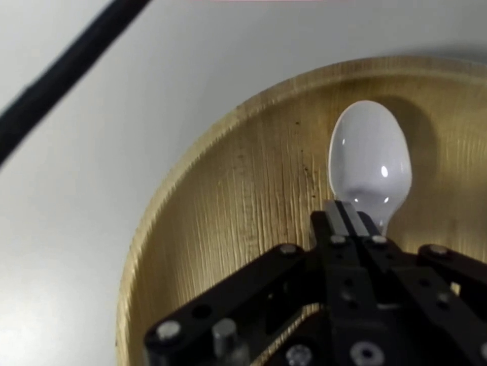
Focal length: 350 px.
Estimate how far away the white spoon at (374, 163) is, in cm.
16.9
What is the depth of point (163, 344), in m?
0.08
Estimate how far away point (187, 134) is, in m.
0.19
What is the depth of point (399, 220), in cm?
17.4
